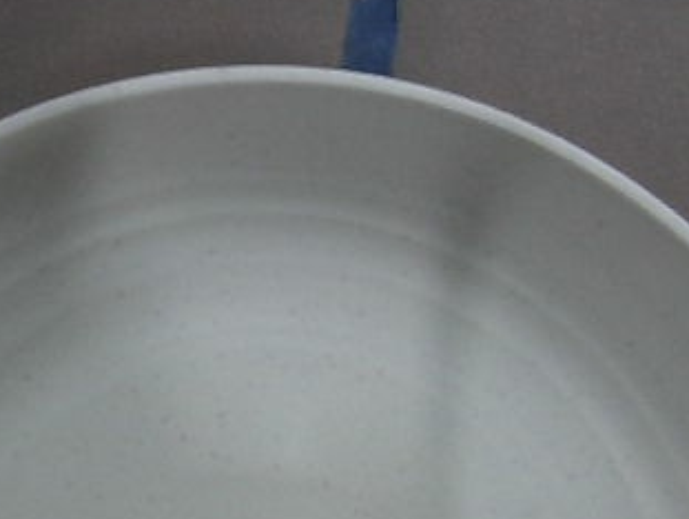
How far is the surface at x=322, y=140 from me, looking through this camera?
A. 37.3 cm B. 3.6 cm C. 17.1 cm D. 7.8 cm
C
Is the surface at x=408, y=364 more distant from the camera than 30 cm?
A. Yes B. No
B
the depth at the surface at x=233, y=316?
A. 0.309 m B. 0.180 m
B
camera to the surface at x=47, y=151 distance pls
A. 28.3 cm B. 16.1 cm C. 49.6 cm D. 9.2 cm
B
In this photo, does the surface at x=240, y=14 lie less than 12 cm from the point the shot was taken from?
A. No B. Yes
A
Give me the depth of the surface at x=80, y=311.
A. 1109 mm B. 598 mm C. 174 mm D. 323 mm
C
